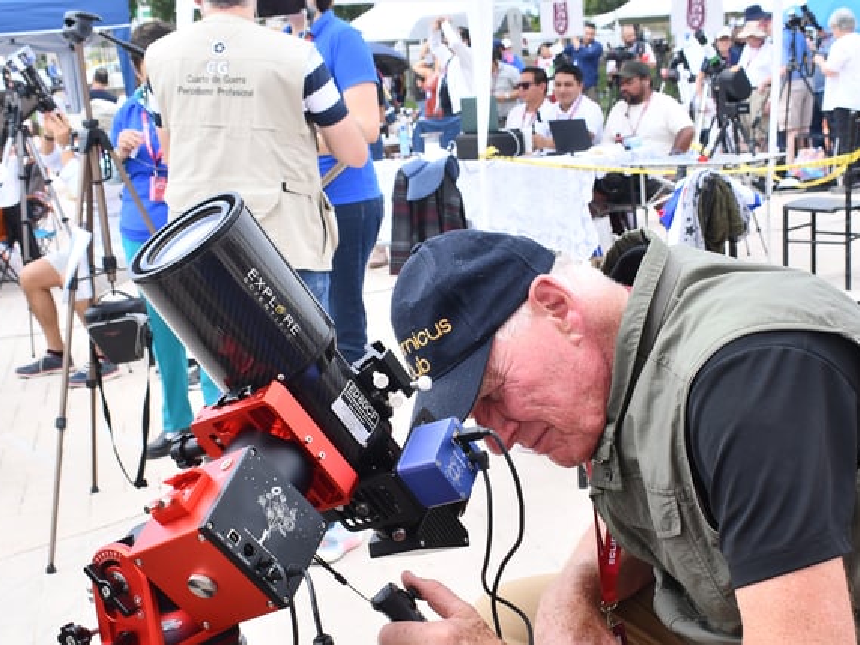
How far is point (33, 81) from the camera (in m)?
4.732
